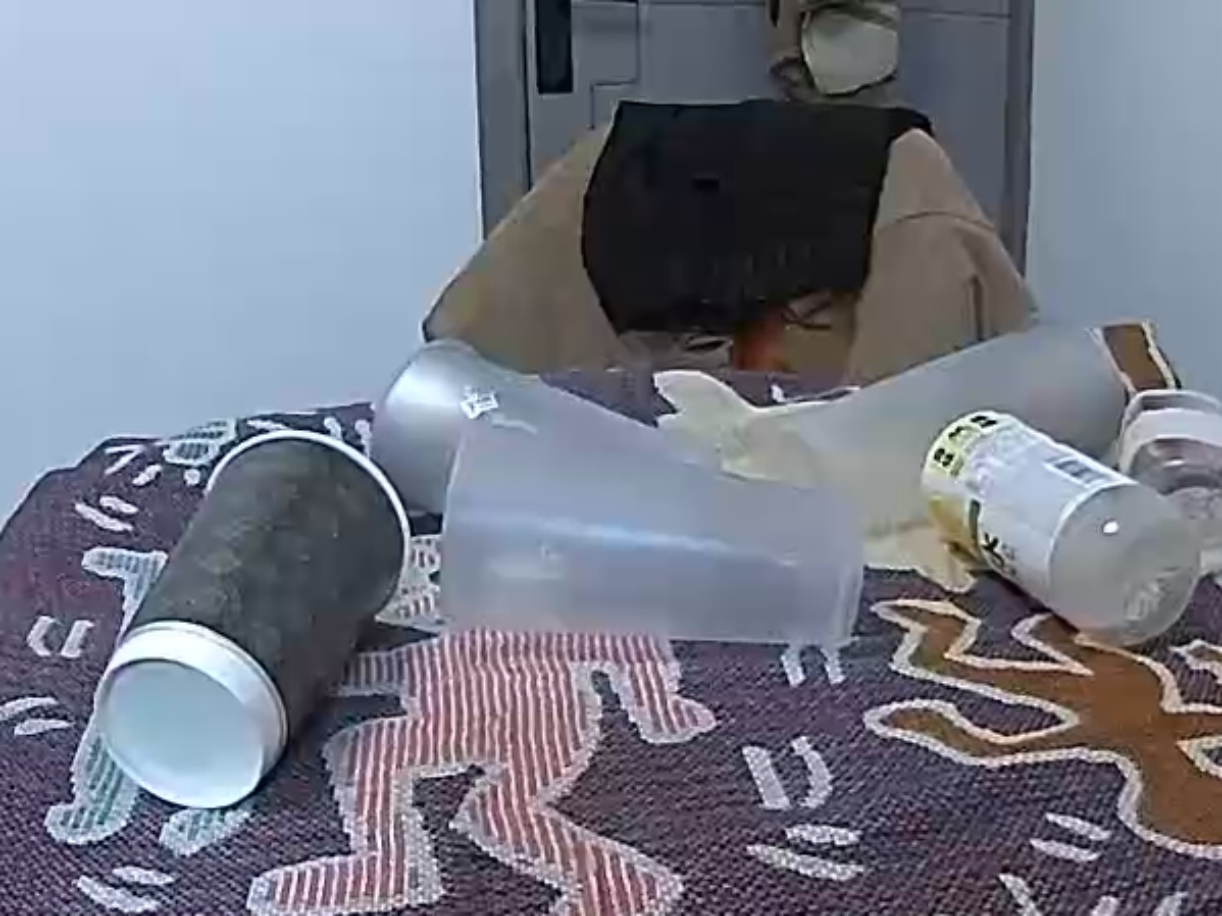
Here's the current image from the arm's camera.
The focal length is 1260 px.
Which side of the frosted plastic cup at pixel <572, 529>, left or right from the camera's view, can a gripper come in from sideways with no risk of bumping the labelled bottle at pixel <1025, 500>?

left

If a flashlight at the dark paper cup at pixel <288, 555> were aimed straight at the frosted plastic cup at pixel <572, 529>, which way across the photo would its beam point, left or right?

right

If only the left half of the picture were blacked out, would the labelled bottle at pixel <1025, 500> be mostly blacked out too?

no

